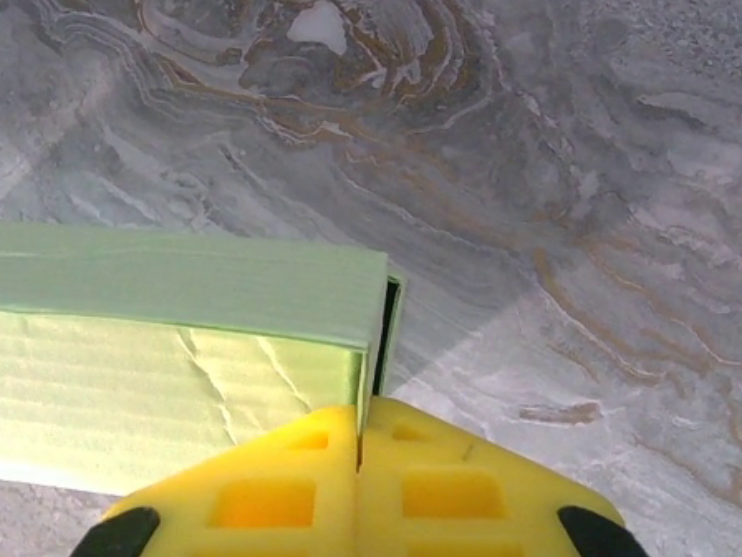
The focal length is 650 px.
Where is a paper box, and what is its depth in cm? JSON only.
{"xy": [88, 358], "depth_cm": 9.9}
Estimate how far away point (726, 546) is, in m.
0.18
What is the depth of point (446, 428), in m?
0.08
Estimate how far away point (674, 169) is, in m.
0.20
